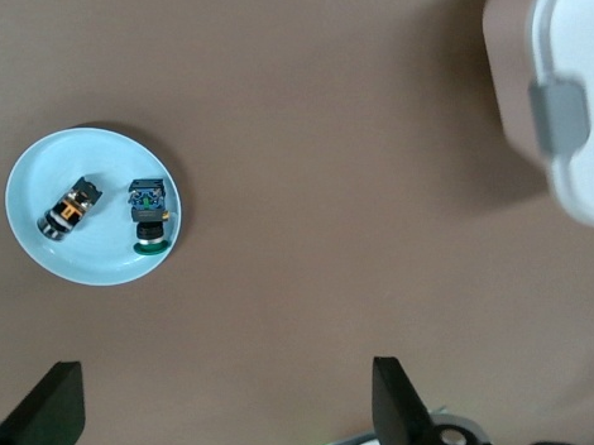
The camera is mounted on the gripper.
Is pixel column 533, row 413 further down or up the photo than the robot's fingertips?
Down

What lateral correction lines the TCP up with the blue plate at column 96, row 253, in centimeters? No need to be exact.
Left: 18 cm

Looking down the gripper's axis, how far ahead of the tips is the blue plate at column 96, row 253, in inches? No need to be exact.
15 in

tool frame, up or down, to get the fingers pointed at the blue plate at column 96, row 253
Down

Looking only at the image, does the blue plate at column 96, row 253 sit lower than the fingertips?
No

